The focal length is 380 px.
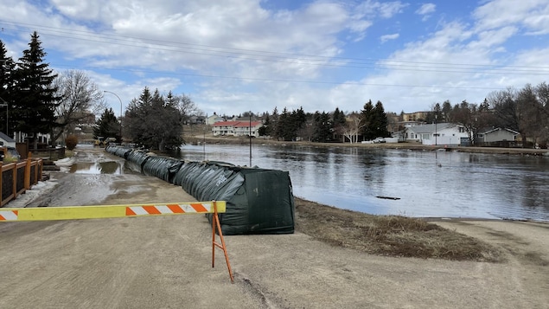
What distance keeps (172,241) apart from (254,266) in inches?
91.0

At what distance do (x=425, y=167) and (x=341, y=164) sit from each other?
329 inches

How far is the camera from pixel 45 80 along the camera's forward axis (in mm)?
41781

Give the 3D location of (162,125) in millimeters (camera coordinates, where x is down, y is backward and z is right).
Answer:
(-4214, -56062, -16472)

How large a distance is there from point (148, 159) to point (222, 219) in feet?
64.2

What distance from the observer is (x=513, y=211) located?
51.9 ft

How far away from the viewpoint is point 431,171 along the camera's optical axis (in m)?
33.2

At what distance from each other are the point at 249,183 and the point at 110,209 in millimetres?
3775

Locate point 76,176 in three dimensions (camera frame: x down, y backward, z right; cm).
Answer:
(117, -2055, -1072)

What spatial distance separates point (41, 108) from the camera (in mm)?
39344

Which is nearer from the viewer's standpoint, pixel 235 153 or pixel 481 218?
pixel 481 218

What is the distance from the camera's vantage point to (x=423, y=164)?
4088 centimetres

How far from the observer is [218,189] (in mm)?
9617

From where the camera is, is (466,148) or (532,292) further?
(466,148)

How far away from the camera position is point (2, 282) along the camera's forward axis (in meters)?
5.06

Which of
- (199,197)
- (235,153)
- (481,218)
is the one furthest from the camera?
(235,153)

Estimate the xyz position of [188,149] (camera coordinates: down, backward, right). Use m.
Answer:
(-1.00, -73.38, -16.71)

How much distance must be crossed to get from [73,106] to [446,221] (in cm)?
5169

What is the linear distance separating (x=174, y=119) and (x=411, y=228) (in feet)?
173

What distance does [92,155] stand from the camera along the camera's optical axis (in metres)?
44.6

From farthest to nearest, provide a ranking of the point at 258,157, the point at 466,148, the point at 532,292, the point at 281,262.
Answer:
the point at 466,148 > the point at 258,157 > the point at 281,262 > the point at 532,292

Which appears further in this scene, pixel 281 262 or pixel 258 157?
pixel 258 157

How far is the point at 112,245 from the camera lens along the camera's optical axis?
7.11m
